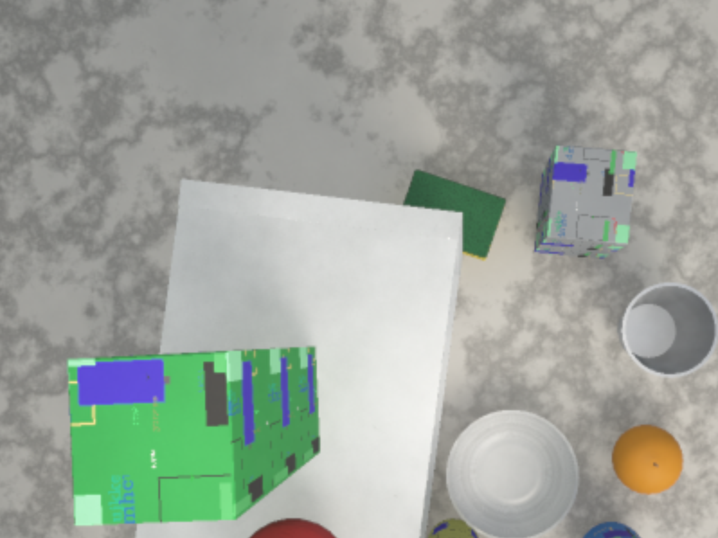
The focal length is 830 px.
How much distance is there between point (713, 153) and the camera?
2.705 ft

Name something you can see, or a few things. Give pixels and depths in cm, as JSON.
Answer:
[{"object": "bowl", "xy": [511, 475], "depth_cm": 81.9}, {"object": "box", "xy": [188, 432], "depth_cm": 34.0}]

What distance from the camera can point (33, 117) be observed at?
916 millimetres

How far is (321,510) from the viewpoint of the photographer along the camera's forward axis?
1.746 feet

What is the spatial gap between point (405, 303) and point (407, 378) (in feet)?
0.16

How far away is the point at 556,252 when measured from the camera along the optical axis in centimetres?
81.6

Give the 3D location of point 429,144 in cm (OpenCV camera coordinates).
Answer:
(7.3, -12.6, 86.1)

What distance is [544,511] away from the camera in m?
0.80

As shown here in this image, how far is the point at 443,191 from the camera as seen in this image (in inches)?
32.45

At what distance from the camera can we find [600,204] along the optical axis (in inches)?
27.70

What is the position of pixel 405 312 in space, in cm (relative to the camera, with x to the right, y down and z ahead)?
(3.1, 2.8, 53.6)

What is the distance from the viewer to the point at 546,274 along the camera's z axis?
835 mm
